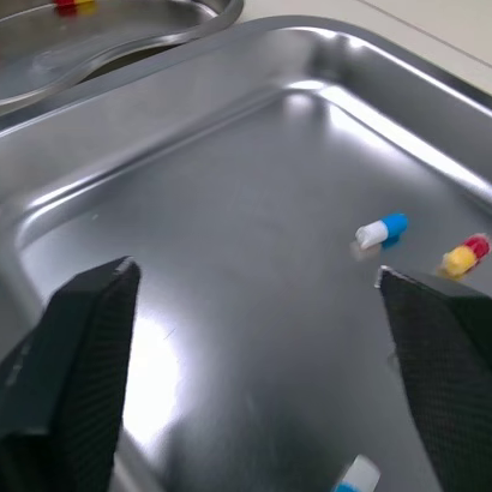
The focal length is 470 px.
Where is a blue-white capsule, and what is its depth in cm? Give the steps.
Location: (394, 225)
Edges: (357, 242), (407, 220)
Size in the image = √((407 − 357)² + (242 − 220)²) = 55 px
Physical size ≈ 2.0 cm
Distance from the camera = focal length × physical size ÷ size in the image = 470 × 2.0 ÷ 55 = 17.1 cm
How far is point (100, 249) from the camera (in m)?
0.17
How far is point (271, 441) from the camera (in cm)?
12.7
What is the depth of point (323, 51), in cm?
21.6
